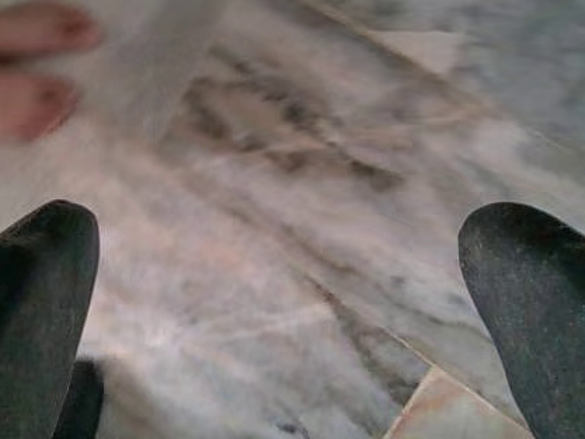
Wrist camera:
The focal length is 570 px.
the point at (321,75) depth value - 74.7 cm
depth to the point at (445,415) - 67.0 cm
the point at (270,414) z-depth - 66.8 cm
